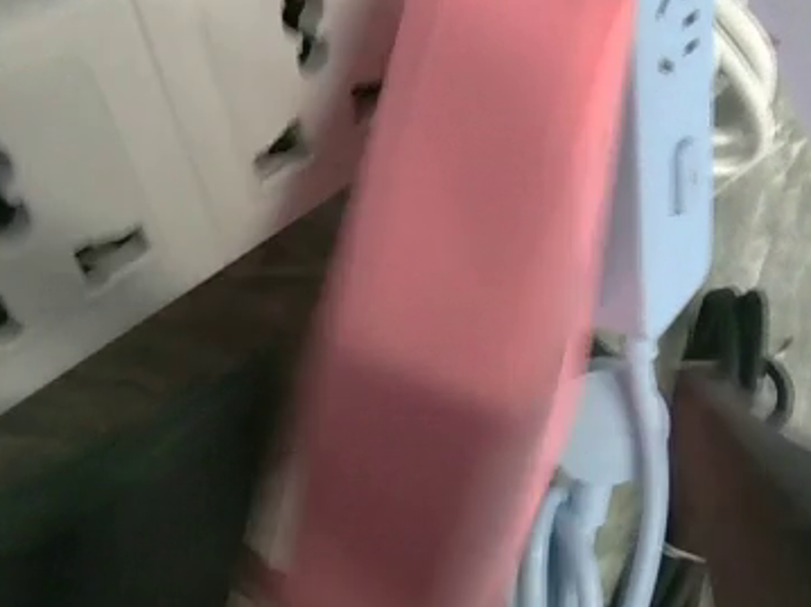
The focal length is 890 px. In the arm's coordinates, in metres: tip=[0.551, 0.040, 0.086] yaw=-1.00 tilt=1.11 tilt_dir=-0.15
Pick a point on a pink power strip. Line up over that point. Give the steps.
Pink power strip: pixel (455, 321)
Spot straight below the gripper: (240, 330)
Gap right in the image ≈ -0.022 m (measured in the arm's xy plane; from this camera angle, the point appears right of the landing spot)
Gap up in the image ≈ 0.015 m
Image right, in the arm's axes = (cos(yaw), sin(yaw)) = (cos(-1.00), sin(-1.00)) = (0.540, -0.841)
Image up, in the arm's axes = (-sin(yaw), cos(yaw)) = (0.841, 0.540)
Move = gap right * image right + gap up * image up = -0.022 * (0.540, -0.841) + 0.015 * (0.841, 0.540) = (0.001, 0.027) m
Goal = tip + move = (0.551, 0.040) + (0.001, 0.027) = (0.552, 0.067) m
Distance to move = sqrt(0.001^2 + 0.027^2) = 0.027 m
Lined up before the move (within 0.02 m)? 0.027 >= 0.02, so no
